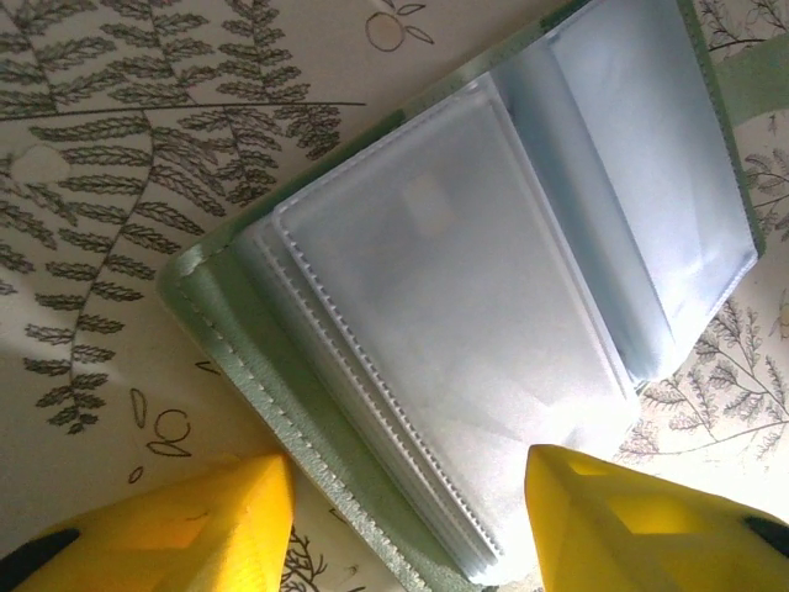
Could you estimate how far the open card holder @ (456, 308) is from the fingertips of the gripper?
3.4 cm in a straight line.
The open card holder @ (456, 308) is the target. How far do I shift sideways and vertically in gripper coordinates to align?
Go 1.0 cm right and 2.7 cm up.
